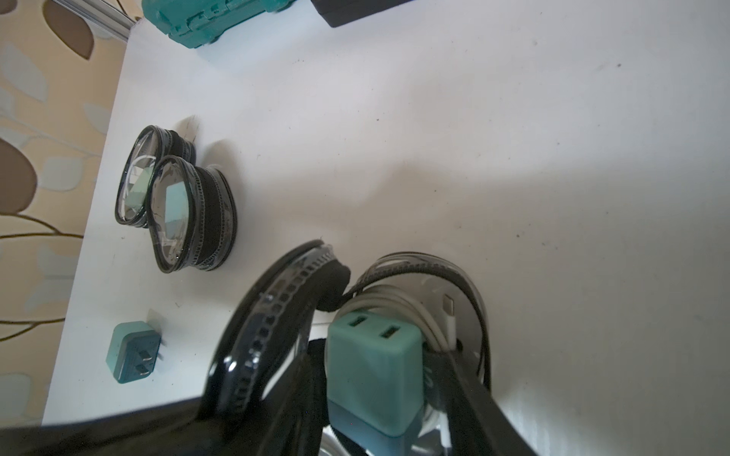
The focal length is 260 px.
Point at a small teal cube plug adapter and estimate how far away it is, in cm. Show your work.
Pixel: (135, 339)
Endpoints: (109, 346), (156, 358)
Size in pixels = √((156 − 109)² + (358 − 346)²) = 49 px
Physical size ≈ 4.7 cm
Depth = focal length × physical size ÷ size in pixels = 260 × 4.7 ÷ 49 = 24.9 cm
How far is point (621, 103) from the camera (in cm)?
11.2
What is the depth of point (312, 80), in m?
0.211
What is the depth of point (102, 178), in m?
0.440
